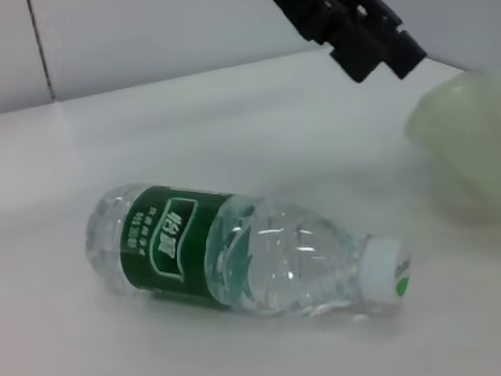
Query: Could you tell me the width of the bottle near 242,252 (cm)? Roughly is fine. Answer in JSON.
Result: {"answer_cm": 6}
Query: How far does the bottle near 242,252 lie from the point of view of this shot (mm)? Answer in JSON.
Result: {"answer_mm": 368}
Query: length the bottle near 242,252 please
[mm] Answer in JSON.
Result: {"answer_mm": 180}
